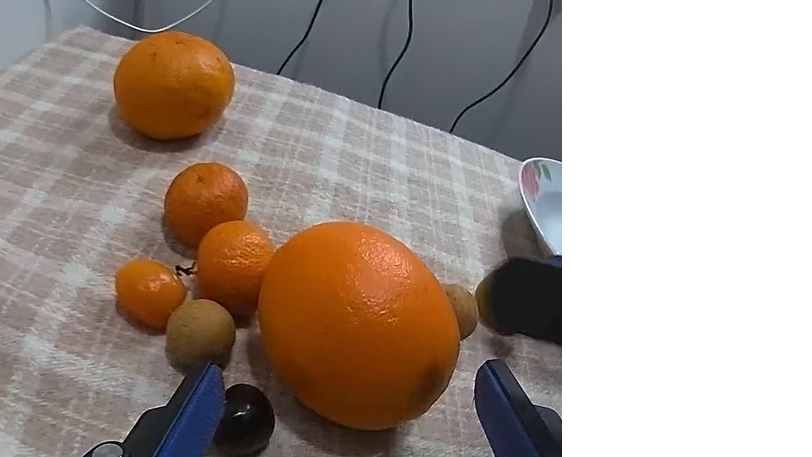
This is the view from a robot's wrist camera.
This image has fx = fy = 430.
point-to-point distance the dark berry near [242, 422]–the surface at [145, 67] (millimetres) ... 185
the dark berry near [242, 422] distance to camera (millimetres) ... 126
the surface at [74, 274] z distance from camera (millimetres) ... 170
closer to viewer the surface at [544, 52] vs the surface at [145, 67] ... surface at [145, 67]
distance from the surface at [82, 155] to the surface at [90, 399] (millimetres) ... 142
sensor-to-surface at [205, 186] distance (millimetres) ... 187
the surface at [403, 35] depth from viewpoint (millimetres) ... 465
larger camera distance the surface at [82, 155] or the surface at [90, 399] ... surface at [82, 155]
